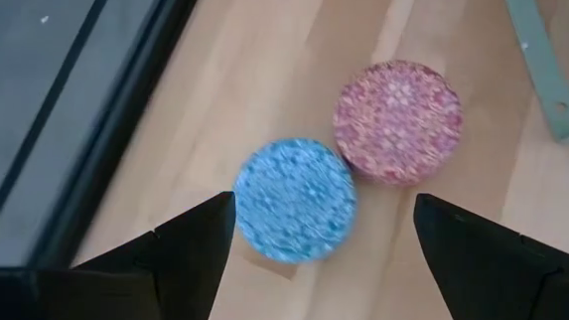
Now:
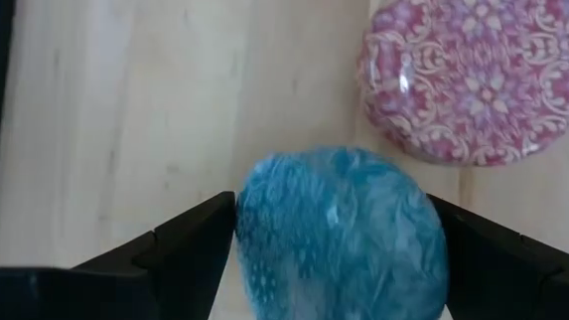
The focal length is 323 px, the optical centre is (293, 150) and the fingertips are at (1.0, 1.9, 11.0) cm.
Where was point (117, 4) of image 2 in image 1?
[221, 64]
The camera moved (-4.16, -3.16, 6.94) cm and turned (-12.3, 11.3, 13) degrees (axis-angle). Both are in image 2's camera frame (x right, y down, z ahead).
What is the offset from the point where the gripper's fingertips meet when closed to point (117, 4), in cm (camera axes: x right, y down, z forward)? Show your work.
Match in image 1: (221, 64)
Lens distortion: small
Corrected for the turn = (221, 64) rotated by (12.3, -11.3, -13) degrees = (111, 4)
Shift in x = 111 - 117 = -6 px, too small to triangulate
Estimated depth ~ 13.0 cm
Right of the camera ~ -7.2 cm
Down from the camera ~ -6.0 cm
Offset = (right, down, depth) - fingertips = (-7.2, -6.0, 13.0) - (1.0, 1.9, 11.0) = (-8.2, -7.9, 2.0) cm
Between the fingers? no
